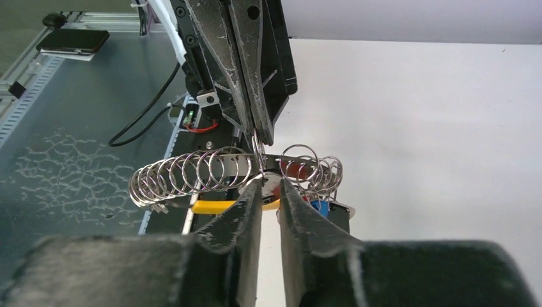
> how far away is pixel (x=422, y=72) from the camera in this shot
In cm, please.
Approximately 59.0 centimetres
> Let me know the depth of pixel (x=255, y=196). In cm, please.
Approximately 11.4 centimetres
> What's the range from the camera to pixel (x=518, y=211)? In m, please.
Approximately 0.426 metres
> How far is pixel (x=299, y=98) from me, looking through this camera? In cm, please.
Approximately 56.9 centimetres
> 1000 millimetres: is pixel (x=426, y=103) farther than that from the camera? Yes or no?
No
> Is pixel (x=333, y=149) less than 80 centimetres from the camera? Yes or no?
Yes
